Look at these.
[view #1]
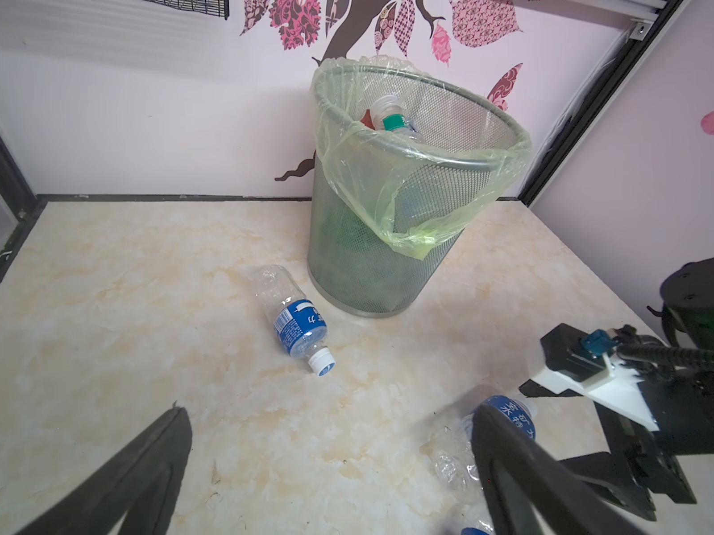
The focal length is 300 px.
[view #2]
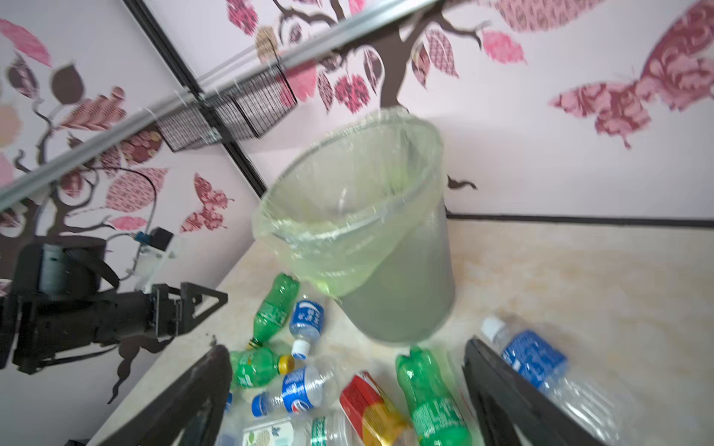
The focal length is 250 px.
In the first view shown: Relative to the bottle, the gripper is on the right.
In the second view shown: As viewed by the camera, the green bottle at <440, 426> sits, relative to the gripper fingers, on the right.
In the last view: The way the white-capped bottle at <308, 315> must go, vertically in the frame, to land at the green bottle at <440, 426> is down.
